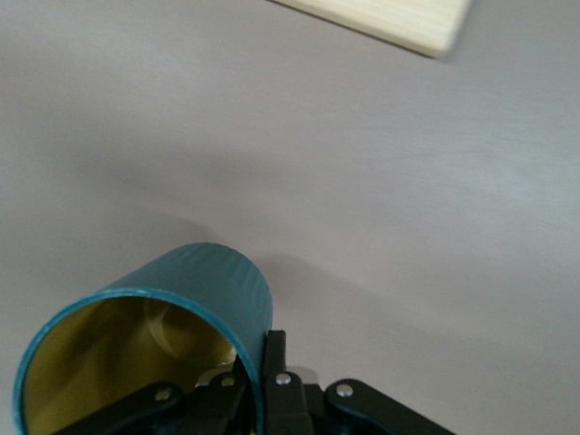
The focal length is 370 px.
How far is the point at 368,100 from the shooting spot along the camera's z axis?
0.819 feet

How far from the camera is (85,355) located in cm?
16.0

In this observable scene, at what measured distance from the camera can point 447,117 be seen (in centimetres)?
24.7

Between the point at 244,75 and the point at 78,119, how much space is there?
0.125 meters

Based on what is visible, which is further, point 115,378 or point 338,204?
point 338,204

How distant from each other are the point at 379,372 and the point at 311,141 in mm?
176

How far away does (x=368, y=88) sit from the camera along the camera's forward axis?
248 mm

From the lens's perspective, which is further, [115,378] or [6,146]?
[6,146]

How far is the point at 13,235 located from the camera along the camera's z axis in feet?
0.918

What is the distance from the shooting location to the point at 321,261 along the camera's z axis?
26.7 centimetres

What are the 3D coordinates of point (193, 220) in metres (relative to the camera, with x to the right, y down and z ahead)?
(-0.070, 0.002, 0.271)

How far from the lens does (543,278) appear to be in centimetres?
25.6

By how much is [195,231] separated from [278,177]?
0.238ft

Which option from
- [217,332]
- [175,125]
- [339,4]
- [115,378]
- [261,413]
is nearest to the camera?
[261,413]

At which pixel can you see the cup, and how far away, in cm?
(147, 353), 19.6 cm

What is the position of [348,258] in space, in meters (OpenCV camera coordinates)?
(0.042, 0.029, 0.265)

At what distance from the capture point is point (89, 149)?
0.266 metres

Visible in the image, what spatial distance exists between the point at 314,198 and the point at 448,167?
94 millimetres
